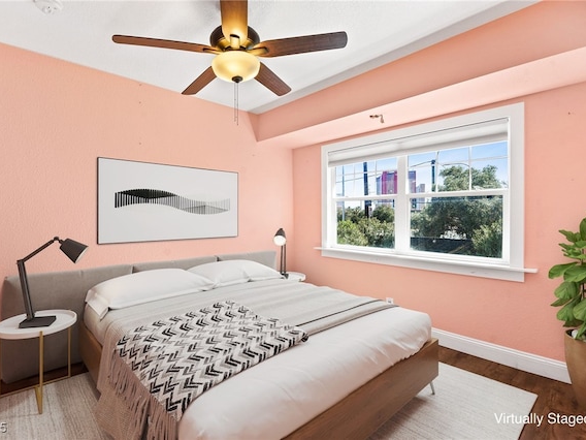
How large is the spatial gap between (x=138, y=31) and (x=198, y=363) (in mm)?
2339

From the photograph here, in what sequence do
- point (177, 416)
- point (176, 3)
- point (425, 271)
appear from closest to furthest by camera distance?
point (177, 416) → point (176, 3) → point (425, 271)

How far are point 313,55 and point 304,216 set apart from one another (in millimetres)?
2292

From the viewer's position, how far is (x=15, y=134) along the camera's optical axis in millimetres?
2452

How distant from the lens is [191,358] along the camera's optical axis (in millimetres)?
1482

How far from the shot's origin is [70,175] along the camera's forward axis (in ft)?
8.93

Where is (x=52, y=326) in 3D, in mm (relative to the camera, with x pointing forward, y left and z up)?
(2065, 1658, -733)

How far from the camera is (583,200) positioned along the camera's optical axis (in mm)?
2468

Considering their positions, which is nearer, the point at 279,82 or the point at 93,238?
the point at 279,82

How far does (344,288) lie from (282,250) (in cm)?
102

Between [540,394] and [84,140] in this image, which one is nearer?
[540,394]

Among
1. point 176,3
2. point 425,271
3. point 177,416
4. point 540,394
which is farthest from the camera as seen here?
point 425,271

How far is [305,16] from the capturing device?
2.17 meters

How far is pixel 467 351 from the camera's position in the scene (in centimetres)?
302

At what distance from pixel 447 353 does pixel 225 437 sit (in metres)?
2.59

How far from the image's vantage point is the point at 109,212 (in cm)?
292

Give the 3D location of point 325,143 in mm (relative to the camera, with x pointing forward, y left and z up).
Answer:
(4252, -432, 1044)

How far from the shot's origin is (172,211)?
3320 mm

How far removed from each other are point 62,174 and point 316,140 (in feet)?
9.49

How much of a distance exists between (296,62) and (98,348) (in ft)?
9.24

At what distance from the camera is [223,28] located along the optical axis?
171cm

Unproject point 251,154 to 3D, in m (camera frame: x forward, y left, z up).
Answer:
(4.12, 0.56, 0.87)

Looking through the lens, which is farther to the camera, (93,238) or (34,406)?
(93,238)
